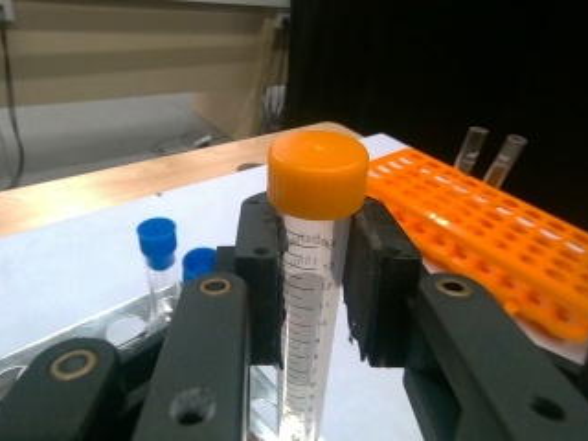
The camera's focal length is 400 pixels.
From end to end, how long is the blue cap at pixel [155, 230] in mm? 21
Planning a pinch grasp on the blue cap at pixel [155, 230]: how wide is it in mm? 14
I need to know which of the orange-capped tube at pixel [324, 197] and the blue cap at pixel [155, 230] is farther from the camera. blue cap
